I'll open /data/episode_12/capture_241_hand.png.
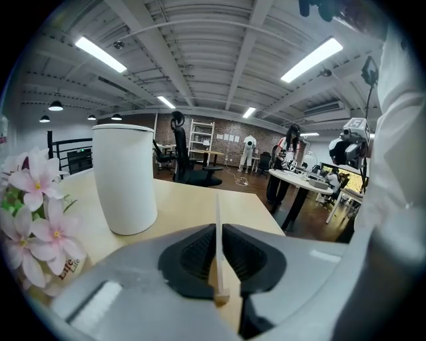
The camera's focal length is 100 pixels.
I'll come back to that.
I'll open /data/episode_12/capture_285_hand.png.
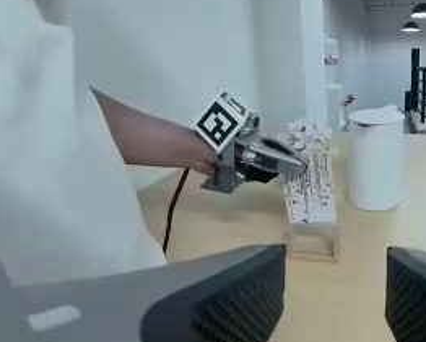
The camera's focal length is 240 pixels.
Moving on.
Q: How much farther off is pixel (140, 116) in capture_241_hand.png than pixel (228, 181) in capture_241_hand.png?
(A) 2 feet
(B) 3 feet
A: B
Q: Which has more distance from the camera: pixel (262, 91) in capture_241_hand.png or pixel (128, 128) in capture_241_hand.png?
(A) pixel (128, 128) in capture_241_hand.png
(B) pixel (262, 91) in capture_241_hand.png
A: B
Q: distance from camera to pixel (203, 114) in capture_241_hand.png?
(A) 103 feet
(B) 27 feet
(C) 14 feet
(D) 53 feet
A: C
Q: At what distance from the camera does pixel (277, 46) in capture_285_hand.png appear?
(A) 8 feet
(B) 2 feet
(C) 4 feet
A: C
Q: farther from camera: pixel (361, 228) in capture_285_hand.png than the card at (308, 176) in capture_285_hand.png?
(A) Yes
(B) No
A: A
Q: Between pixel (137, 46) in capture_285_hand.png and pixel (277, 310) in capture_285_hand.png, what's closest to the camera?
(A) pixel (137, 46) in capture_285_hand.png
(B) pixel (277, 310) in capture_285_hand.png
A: B
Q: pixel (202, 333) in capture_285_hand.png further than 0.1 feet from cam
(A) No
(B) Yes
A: B
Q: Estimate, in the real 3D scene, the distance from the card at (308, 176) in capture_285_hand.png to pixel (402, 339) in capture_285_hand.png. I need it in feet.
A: 1 foot
